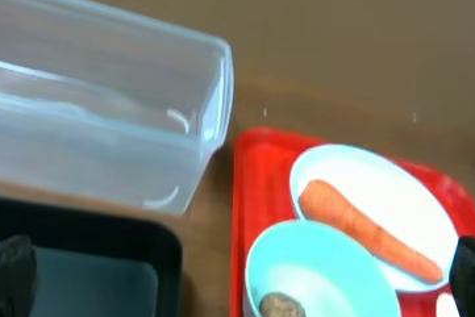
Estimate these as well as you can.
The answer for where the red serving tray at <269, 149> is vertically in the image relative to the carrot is up.
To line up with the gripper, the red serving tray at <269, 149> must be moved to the left in this image.
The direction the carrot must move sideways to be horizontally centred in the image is left.
